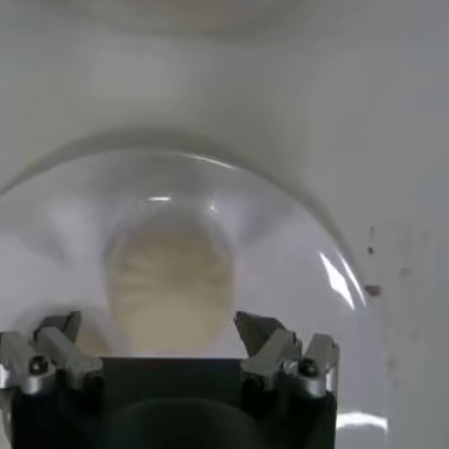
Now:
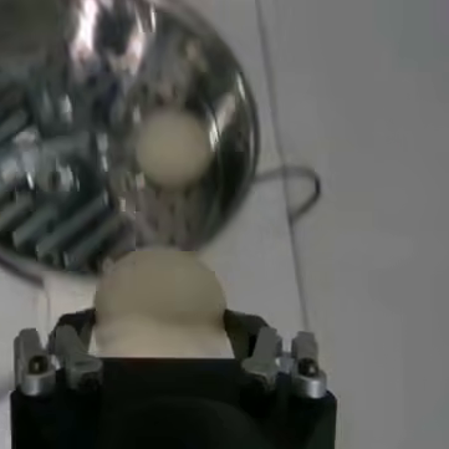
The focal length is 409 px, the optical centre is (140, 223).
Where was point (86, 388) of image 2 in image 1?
on the gripper
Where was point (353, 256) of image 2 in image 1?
out of view
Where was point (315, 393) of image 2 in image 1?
on the gripper
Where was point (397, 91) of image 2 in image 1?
out of view
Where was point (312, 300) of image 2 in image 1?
out of view
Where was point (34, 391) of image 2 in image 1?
on the gripper
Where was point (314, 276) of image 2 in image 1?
out of view
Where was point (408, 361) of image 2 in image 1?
out of view
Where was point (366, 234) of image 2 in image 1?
out of view
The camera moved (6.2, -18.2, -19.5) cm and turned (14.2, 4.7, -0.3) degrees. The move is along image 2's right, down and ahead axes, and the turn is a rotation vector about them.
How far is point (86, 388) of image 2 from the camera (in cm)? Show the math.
In image 1: it moves with the camera, so can't triangulate
Estimated depth ~ 14.4 cm
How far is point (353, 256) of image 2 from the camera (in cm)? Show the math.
In image 1: out of view, so can't triangulate
Estimated depth ~ 62.3 cm
